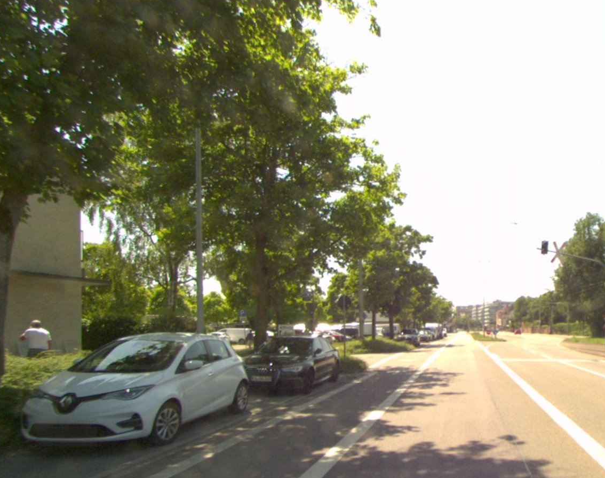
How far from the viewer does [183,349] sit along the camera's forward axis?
867 cm

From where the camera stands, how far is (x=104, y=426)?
6.89 metres

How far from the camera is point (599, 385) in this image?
1200cm

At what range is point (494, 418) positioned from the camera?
26.4 ft

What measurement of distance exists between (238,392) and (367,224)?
384 inches

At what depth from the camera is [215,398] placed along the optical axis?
29.0 feet

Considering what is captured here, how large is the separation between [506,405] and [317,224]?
8444mm

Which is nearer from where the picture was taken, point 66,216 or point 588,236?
point 66,216

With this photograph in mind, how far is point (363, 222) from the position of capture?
18447 millimetres

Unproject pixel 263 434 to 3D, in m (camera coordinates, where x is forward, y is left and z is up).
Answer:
(8.44, 0.62, -3.30)

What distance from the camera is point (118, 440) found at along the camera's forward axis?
6.90m

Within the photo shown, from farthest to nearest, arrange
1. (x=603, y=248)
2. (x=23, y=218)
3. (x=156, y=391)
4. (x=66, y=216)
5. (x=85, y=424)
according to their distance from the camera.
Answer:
(x=603, y=248)
(x=66, y=216)
(x=23, y=218)
(x=156, y=391)
(x=85, y=424)

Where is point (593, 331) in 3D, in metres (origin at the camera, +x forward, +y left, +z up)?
(63.98, -43.50, -12.90)

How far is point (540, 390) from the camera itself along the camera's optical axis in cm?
1158

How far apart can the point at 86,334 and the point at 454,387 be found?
13.8m

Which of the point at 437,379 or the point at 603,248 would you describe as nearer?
the point at 437,379

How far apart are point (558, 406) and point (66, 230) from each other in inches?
683

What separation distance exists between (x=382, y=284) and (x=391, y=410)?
28469mm

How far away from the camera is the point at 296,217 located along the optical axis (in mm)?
15945

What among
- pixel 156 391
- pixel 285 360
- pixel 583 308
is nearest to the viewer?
pixel 156 391

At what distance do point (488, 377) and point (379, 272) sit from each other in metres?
23.1

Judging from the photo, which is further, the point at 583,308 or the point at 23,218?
the point at 583,308

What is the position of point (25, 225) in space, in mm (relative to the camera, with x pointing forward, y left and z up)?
(9990, 4217, 70)
